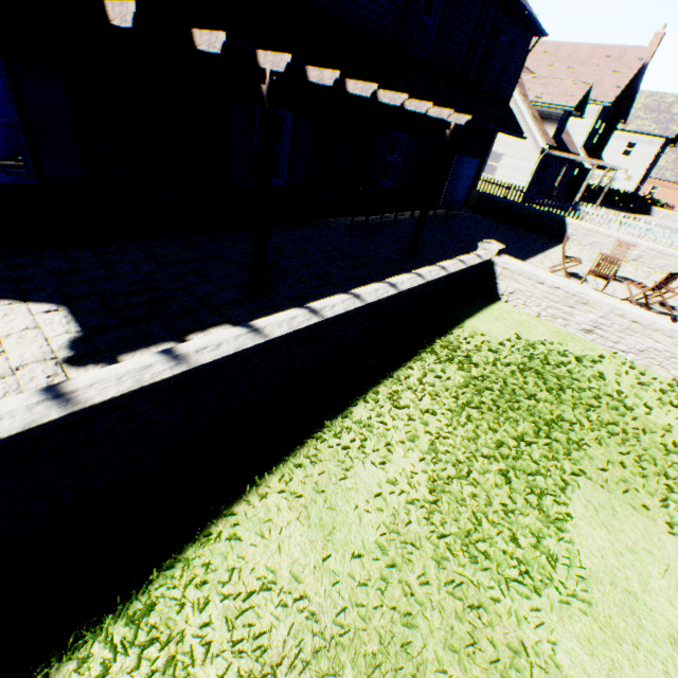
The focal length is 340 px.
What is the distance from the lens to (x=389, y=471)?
3.64 meters

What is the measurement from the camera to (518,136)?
1409 centimetres

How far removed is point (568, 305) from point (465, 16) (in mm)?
9887

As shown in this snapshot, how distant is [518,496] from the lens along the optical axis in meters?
3.62

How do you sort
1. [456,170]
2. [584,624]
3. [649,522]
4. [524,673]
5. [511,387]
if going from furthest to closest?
[456,170] > [511,387] > [649,522] > [584,624] > [524,673]

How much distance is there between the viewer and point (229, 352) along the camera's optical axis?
124 inches

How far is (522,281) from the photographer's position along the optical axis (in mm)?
7316

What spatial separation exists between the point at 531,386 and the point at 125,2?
6.17 m

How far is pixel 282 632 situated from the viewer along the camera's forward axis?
8.21ft

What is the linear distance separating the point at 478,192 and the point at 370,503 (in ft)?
56.7

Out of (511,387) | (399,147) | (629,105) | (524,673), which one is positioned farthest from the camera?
(629,105)

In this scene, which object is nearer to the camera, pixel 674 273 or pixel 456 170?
pixel 674 273

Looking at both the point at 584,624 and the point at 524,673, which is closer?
the point at 524,673

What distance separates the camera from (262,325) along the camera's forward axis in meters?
3.49

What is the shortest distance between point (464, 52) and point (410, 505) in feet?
46.0

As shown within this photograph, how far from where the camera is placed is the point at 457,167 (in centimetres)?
1447

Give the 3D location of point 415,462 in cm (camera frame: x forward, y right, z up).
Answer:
(377, 85, -137)

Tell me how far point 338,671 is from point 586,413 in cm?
437

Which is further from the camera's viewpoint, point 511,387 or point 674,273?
point 674,273

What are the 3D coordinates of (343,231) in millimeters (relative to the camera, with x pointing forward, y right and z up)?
(9703, 136, 3078)

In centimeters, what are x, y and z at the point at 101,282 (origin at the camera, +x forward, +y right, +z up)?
(515, -361, 86)

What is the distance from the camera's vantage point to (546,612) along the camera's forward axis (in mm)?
2814

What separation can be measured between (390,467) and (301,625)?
160 centimetres
